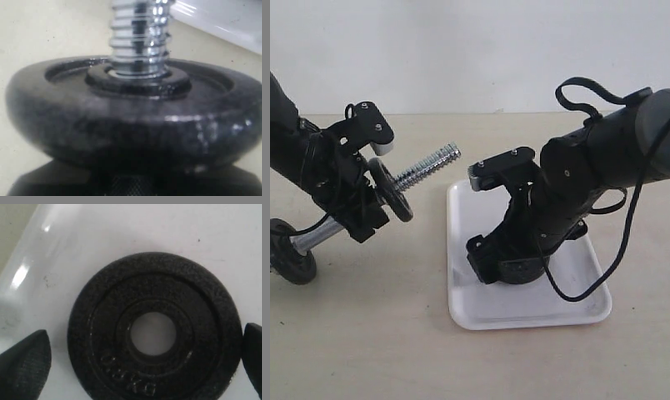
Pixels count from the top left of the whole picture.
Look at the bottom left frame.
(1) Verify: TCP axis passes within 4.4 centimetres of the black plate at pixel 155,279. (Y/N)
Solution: Y.
